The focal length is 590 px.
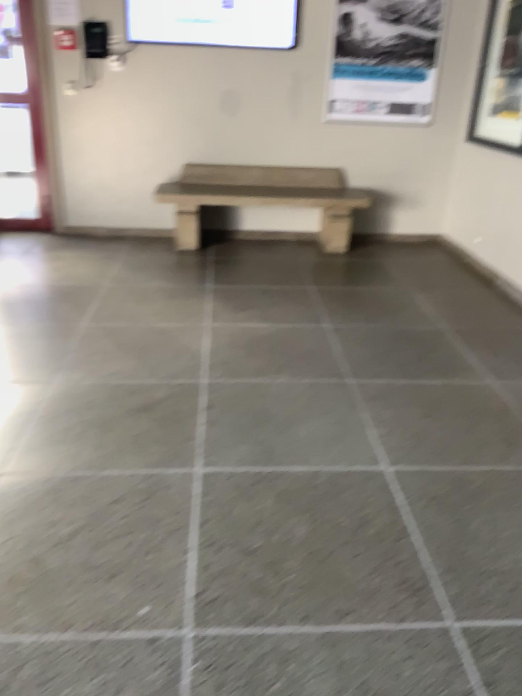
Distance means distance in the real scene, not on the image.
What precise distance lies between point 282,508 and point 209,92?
3756 millimetres

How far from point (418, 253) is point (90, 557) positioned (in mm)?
3975

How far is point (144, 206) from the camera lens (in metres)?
4.89

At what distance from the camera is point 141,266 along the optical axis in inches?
170

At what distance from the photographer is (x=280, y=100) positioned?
15.6ft

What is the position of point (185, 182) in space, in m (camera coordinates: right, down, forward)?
(-0.61, -1.30, 4.68)

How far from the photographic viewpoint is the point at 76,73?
4.61 meters

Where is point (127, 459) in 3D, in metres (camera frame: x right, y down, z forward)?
(-0.49, 0.42, 2.17)

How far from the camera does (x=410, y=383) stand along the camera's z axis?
281 centimetres

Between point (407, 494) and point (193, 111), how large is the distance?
3.75m

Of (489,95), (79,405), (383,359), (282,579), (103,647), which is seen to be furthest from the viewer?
(489,95)

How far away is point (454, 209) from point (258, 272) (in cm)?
178

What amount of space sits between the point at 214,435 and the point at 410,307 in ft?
6.33

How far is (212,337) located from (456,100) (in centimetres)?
309

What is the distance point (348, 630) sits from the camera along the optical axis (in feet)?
5.03

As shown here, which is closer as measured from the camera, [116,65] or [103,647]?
[103,647]

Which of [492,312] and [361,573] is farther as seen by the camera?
[492,312]

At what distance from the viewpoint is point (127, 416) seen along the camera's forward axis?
2.44m

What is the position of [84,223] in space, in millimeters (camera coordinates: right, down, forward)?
(-1496, -1035, 4965)

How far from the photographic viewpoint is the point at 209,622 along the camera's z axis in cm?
154

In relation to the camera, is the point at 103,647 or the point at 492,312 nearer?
the point at 103,647

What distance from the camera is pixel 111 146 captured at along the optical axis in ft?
15.8

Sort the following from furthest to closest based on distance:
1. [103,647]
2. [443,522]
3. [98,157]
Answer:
[98,157]
[443,522]
[103,647]
